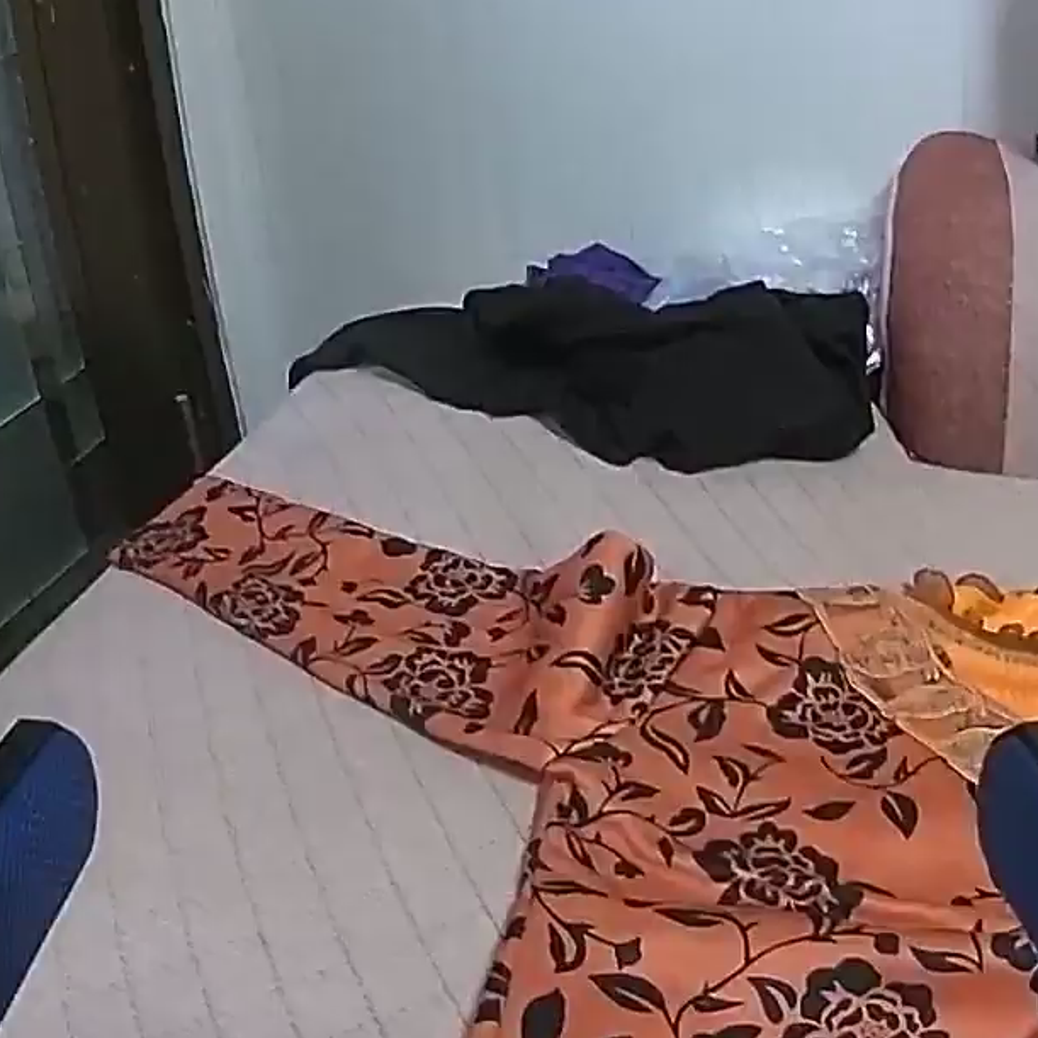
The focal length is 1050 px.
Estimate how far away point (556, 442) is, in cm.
79.4
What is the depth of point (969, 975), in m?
0.346
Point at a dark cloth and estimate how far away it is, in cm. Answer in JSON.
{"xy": [736, 376], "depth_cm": 75.4}
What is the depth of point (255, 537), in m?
0.715
